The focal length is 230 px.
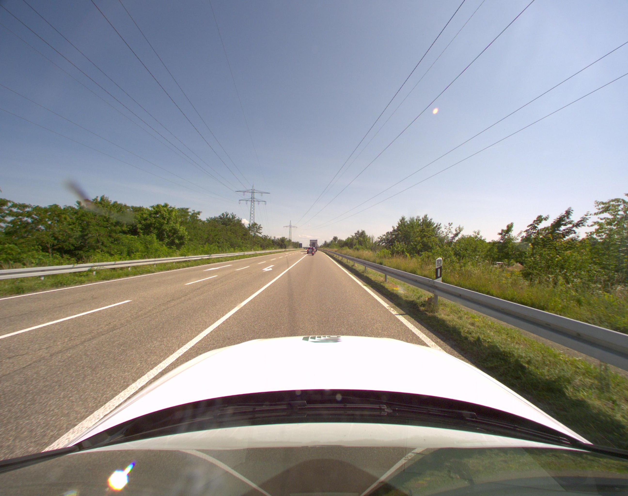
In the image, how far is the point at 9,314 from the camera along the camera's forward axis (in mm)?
5452

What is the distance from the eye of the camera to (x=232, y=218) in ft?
217

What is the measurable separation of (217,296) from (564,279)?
37.9ft

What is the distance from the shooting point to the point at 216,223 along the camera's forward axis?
53185 mm

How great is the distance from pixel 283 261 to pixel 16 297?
720 inches

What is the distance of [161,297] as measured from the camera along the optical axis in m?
7.26

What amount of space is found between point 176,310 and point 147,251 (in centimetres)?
1803

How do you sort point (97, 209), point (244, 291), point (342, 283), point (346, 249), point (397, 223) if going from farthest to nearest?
point (346, 249) > point (397, 223) > point (97, 209) > point (342, 283) > point (244, 291)

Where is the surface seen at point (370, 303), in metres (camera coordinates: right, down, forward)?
(1.39, 1.52, 6.32)

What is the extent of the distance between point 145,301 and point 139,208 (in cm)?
2762

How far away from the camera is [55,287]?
8.68 meters

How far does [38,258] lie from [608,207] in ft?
97.0

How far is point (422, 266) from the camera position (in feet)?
46.7

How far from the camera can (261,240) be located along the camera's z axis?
69854 millimetres

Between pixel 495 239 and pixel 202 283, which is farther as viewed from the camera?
pixel 495 239

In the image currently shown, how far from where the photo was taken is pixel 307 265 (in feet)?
64.0

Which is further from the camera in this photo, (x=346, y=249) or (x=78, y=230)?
(x=346, y=249)

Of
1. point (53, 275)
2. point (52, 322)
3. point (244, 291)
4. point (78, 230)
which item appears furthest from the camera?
point (78, 230)

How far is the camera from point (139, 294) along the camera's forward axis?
25.6 feet

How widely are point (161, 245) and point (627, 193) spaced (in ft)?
112

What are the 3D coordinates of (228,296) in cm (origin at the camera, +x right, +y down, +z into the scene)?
(-283, 154, 737)

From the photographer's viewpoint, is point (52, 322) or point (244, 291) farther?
point (244, 291)

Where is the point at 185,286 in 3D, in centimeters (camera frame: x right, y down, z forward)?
(-520, 155, 919)
